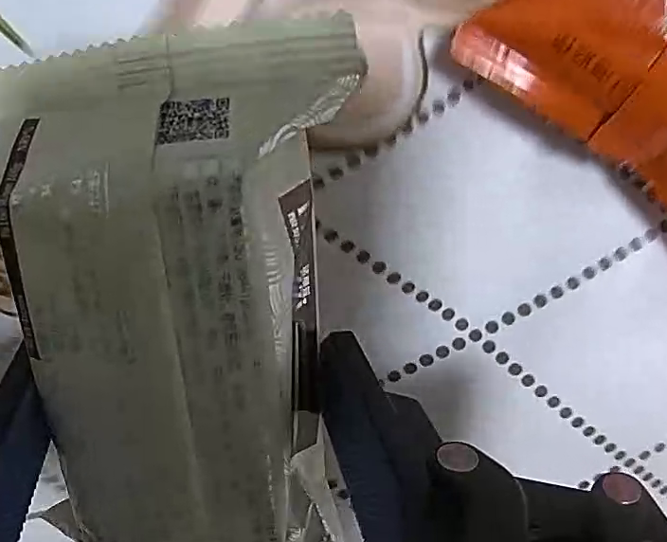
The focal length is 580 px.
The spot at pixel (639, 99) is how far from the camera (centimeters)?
11.8 centimeters
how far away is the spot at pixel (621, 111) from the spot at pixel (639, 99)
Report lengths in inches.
0.2 inches
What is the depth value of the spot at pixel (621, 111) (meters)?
0.120 meters
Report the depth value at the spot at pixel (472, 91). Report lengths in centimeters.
13.5 centimeters
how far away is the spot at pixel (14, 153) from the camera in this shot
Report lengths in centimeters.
8.5 centimeters
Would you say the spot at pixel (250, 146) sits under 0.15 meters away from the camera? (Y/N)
Y
